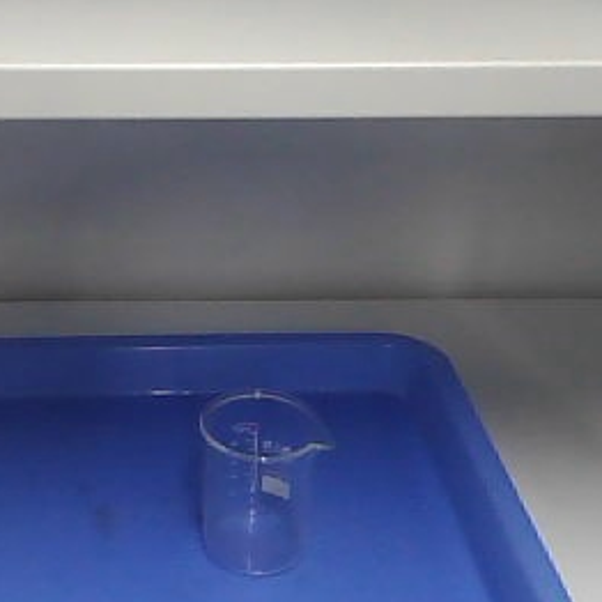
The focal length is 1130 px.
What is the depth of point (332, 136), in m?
0.772
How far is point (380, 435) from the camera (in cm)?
66.0
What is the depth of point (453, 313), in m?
0.790
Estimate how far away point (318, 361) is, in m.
0.692
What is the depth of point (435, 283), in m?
0.817
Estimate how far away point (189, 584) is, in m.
0.550
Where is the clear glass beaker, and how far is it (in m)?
(251, 508), 0.589 m
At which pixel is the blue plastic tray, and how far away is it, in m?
(12, 511), 0.596 m
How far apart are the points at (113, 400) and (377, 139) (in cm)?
25.9
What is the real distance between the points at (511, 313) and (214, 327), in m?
0.209
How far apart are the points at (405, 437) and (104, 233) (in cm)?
26.5
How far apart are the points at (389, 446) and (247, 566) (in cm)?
13.4
